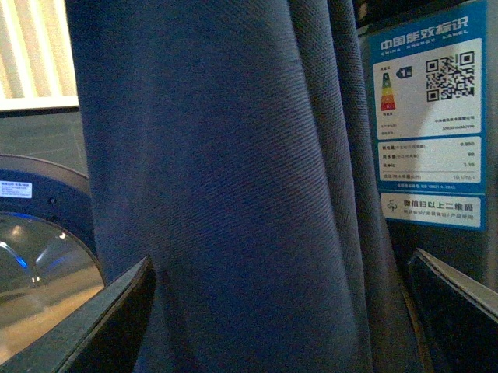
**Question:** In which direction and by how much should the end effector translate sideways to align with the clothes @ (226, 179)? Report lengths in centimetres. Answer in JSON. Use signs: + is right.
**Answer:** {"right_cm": -1.4}

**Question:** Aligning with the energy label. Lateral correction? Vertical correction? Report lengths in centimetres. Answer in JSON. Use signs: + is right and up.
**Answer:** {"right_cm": 10.4, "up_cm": 1.3}

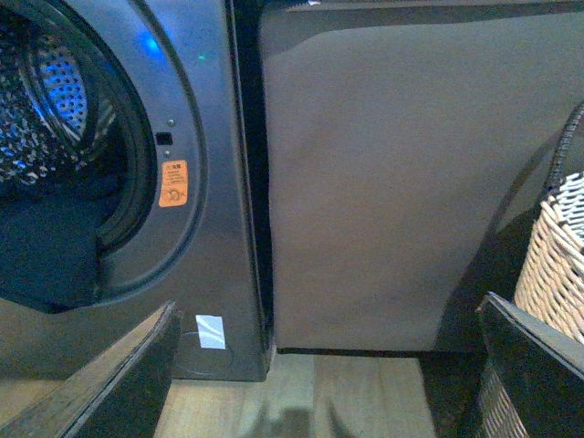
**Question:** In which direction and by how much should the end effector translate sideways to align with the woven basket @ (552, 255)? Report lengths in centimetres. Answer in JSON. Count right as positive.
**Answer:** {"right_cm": 23.0}

